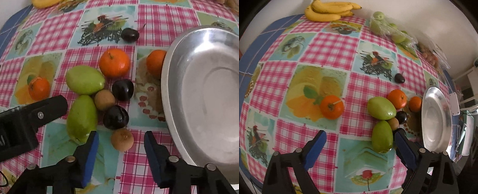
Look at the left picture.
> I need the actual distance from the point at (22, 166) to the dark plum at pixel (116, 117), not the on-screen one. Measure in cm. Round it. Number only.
19
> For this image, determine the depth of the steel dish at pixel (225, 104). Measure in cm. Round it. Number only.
14
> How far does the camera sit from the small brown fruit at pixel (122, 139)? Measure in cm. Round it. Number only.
13
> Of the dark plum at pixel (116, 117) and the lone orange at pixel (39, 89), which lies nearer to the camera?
dark plum
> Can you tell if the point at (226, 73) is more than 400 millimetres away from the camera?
no
